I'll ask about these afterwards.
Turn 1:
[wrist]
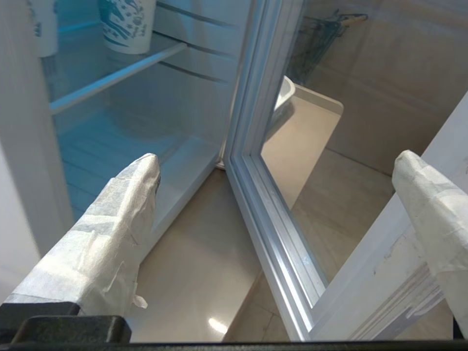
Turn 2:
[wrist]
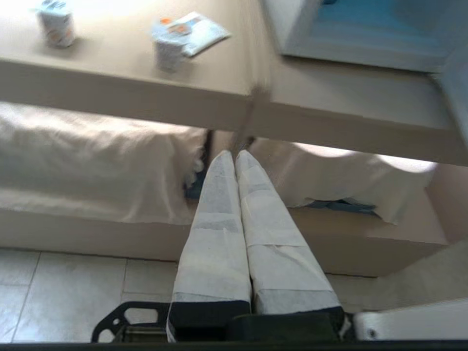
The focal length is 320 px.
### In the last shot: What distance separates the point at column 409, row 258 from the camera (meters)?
1.234

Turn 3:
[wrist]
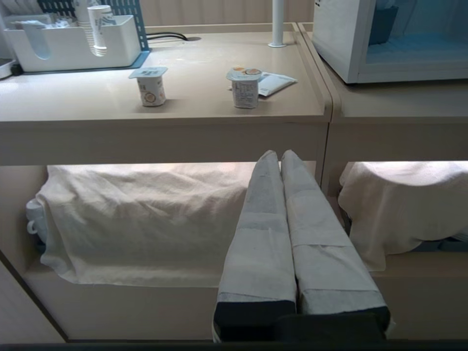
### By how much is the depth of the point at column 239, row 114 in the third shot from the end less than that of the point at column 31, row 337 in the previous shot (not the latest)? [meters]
0.522

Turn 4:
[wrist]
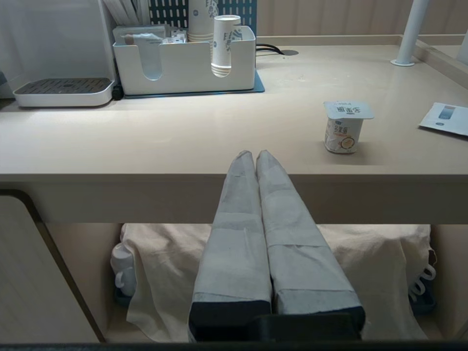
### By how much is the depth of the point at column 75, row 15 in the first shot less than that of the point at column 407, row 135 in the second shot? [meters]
0.255

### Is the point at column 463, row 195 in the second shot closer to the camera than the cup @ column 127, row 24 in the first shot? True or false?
false

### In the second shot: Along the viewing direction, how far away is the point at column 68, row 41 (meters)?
0.499

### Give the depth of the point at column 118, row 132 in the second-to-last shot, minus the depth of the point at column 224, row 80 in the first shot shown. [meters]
0.150

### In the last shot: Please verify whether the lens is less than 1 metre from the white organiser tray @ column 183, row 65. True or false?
true

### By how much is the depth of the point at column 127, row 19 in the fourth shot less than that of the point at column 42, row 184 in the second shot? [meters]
0.219

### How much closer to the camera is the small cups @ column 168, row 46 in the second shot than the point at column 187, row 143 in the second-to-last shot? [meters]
0.127

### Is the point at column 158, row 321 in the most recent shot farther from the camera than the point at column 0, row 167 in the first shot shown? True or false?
true

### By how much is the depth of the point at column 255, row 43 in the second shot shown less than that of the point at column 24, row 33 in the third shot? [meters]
0.197

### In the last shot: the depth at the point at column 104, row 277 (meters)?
0.728

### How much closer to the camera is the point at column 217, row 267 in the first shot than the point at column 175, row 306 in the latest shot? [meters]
0.320

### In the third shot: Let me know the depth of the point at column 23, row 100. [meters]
0.697

